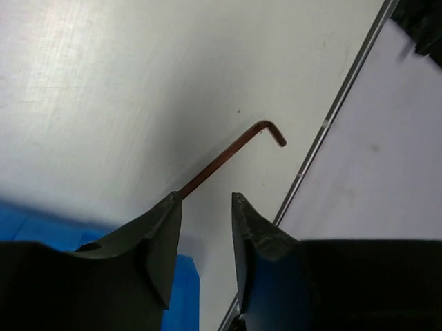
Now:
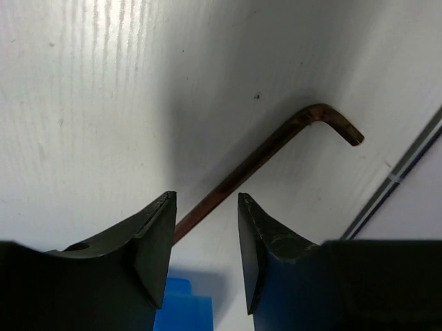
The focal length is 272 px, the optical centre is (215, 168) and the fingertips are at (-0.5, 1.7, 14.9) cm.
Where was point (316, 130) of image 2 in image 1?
[263, 136]
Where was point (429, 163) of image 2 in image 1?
[316, 167]
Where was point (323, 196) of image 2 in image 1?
[265, 183]
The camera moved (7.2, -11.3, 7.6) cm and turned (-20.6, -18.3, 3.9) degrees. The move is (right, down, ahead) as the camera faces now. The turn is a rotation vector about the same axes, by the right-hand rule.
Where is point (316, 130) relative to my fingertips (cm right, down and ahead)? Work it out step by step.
Same point in image 1: (263, 136)
Lens distortion: small
With the camera's turn undone = (263, 136) rotated by (20.6, 18.3, -3.9) degrees = (369, 7)
Disparity in y = 7 - 130 = -123 px
Pixels from centre = 7 - 168 = -161 px
Depth = (focal length * move down - pixels from centre * move ahead) / disparity = (272 * (-11.3) - (-161) * 7.6) / (-123) = (-3073.6 - (-1223.6)) / (-123) = -1850 / (-123) = 15.0 cm
Right of the camera = (x - centre x) * depth / focal length = (316 - 215) * 15.0 / 272 = 5.6 cm
Down from the camera = (y - centre y) * depth / focal length = (130 - 168) * 15.0 / 272 = -2.1 cm
From the fingertips = (right, down, depth) - fingertips = (5.6, -2.1, 15.0) - (-0.5, 1.7, 14.9) = (6.1, -3.8, 0.1) cm
Between the fingers? no
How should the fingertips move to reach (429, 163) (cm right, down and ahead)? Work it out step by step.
Same point in image 1: (316, 167)
Lens distortion: small
With the camera's turn undone = (316, 167) rotated by (20.6, 18.3, -3.9) degrees = (444, 39)
Disparity in y = 39 - 163 = -124 px
Pixels from centre = 39 - 168 = -129 px
Depth = (focal length * move down - pixels from centre * move ahead) / disparity = (272 * (-11.3) - (-129) * 7.6) / (-124) = (-3073.6 - (-980.4)) / (-124) = -2093.2 / (-124) = 16.9 cm
Right of the camera ≈ 13.5 cm
Down from the camera ≈ -0.3 cm
From the fingertips = (right, down, depth) - fingertips = (13.5, -0.3, 16.9) - (-0.5, 1.7, 14.9) = (14.0, -2.0, 2.0) cm
Between the fingers? no
